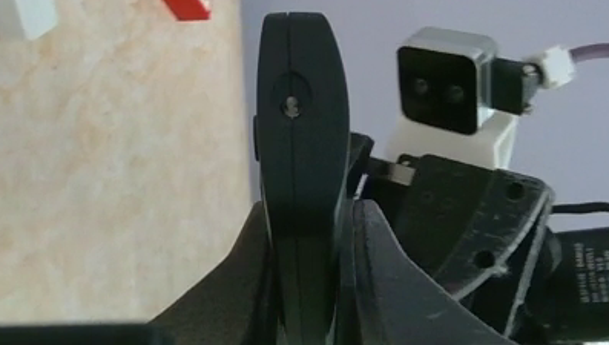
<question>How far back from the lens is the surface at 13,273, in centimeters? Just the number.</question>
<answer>40.1</answer>
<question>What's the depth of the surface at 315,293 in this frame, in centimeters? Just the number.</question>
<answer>11.1</answer>
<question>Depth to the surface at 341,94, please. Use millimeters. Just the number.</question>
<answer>99</answer>
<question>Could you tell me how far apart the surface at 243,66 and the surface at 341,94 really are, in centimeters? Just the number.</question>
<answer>75.6</answer>
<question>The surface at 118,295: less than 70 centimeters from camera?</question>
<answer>yes</answer>
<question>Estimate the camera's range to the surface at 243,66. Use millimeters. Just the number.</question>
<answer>841</answer>
